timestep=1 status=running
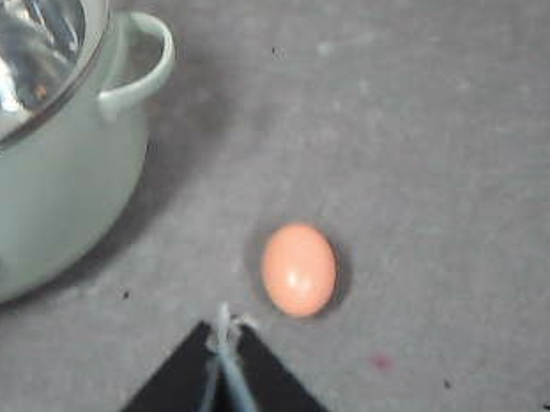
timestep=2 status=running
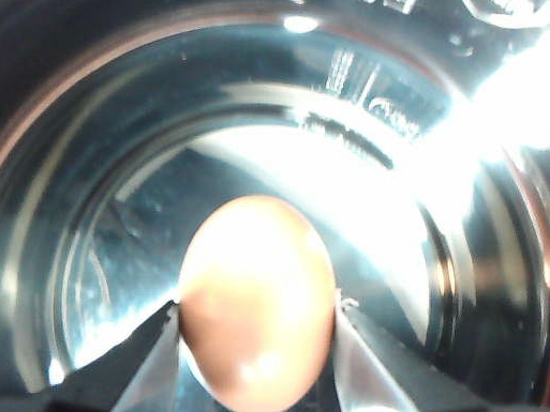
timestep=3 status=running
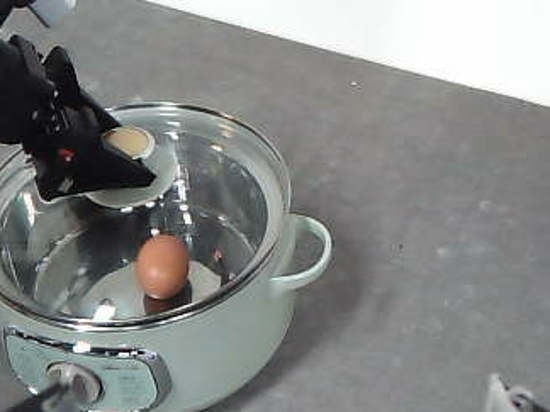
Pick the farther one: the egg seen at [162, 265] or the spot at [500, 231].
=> the spot at [500, 231]
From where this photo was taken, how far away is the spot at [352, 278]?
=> 69.7 centimetres
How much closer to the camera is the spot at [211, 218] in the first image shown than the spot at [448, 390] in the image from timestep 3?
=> 9.2 centimetres
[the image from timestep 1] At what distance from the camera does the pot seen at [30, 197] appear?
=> 41.4 centimetres
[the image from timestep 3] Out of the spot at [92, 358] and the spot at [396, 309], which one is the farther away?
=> the spot at [396, 309]
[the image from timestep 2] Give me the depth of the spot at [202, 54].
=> 15.0 centimetres
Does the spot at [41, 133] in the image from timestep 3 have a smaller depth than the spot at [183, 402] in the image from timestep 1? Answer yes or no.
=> no
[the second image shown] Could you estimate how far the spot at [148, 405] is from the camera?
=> 10.0 centimetres
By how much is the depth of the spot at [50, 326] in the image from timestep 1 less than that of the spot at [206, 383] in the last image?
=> 8.2 centimetres
